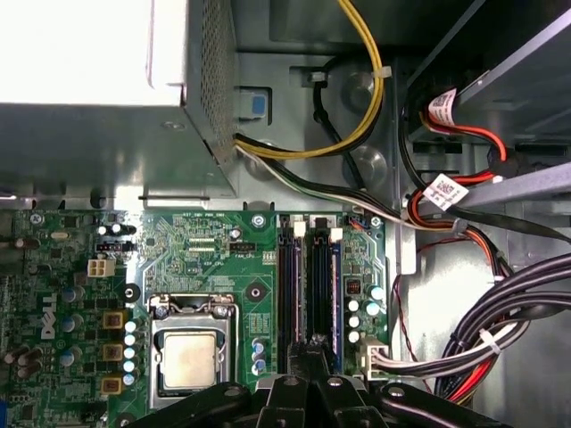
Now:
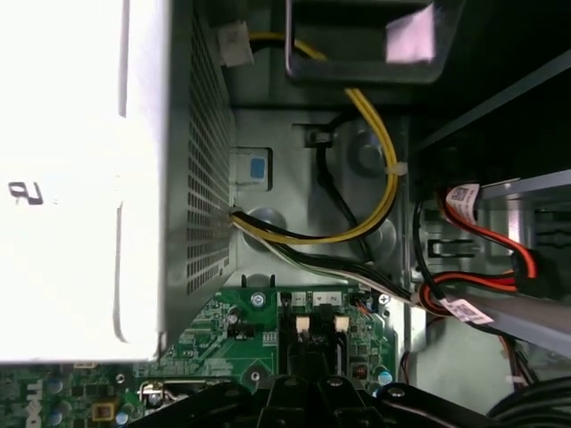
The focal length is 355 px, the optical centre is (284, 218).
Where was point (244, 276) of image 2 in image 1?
[245, 203]
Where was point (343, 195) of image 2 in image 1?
[337, 131]
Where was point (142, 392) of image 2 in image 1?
[149, 304]
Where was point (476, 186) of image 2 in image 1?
[454, 91]
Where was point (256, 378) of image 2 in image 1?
[257, 294]
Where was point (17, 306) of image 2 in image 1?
[70, 60]
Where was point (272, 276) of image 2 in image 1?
[272, 203]
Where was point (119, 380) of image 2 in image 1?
[127, 294]
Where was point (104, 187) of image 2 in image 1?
out of view
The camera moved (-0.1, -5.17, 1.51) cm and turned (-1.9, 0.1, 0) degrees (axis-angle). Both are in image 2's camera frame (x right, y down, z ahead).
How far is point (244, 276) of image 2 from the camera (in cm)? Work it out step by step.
In image 1: (245, 203)
Lens distortion: small
Without the rotation = (245, 203) rotated by (1.9, -0.1, 0) degrees = (244, 191)
Disparity in y = 191 − 276 = -85 px
Pixels from centre = 191 − 218 = -27 px
Depth = (focal length × move down − pixels from centre × move ahead) ÷ disparity = (355 × (-5.17) − (-27) × 1.51) ÷ (-85) = (-1835.35 − (-40.77)) ÷ (-85) = -1794.58 ÷ (-85) = 21.1 cm
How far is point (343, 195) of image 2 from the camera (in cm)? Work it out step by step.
In image 1: (337, 131)
Lens distortion: small
Without the rotation = (337, 131) rotated by (1.9, -0.1, 0) degrees = (337, 118)
Disparity in y = 118 − 195 = -77 px
Pixels from centre = 118 − 218 = -100 px
Depth = (focal length × move down − pixels from centre × move ahead) ÷ disparity = (355 × (-5.17) − (-100) × 1.51) ÷ (-77) = (-1835.35 − (-151)) ÷ (-77) = -1684.35 ÷ (-77) = 21.9 cm
